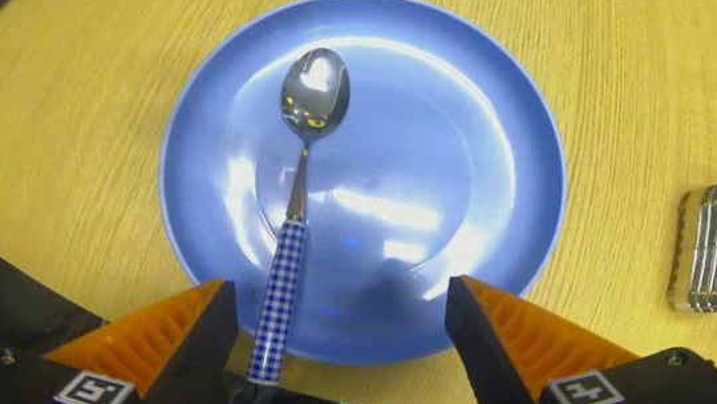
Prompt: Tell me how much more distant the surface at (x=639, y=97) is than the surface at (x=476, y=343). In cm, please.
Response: 12.5cm

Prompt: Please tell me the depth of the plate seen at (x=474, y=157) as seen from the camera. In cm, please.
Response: 23.1cm

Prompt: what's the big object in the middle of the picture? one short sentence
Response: It's a round, shiny blue plate.

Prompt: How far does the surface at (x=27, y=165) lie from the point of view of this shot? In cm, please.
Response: 21.8cm

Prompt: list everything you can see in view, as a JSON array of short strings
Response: ["blue plate", "spoon with blue and white checkered handle", "light wood-grain tabletop", "shiny metal object cut off at right edge", "two black and orange gripper fingers"]

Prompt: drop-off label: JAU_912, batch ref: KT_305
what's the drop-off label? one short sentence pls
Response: The drop-off label is JAU_912.

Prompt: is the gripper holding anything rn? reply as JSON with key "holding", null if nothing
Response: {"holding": null}

